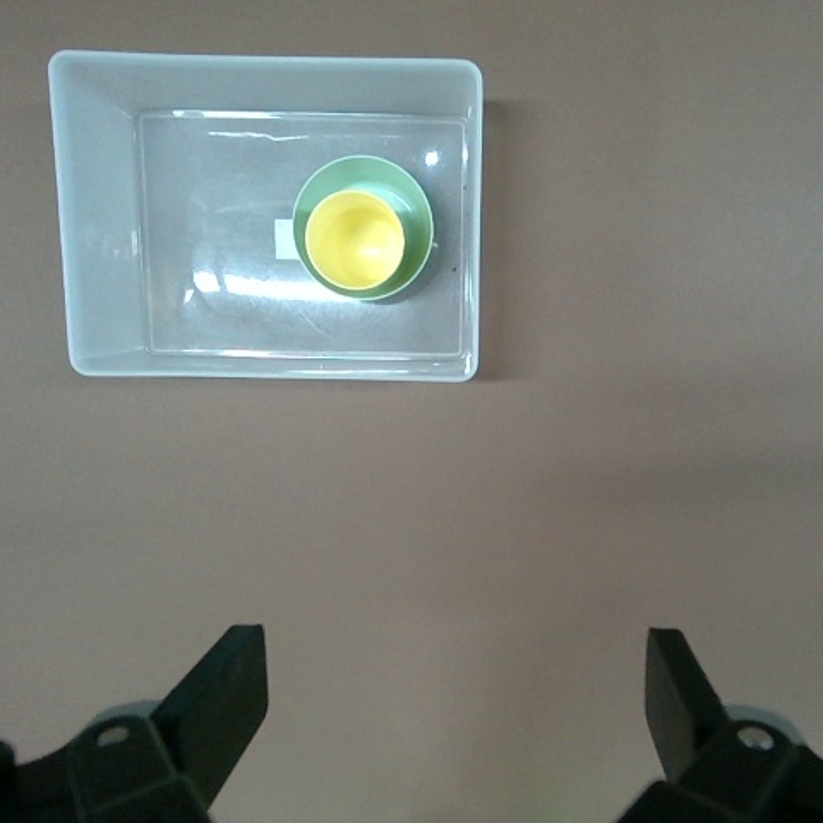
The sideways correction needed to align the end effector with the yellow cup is 10.9 centimeters to the left.
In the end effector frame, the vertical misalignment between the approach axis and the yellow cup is 18.2 centimeters up.
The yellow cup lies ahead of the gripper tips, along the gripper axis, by 39.4 centimeters.
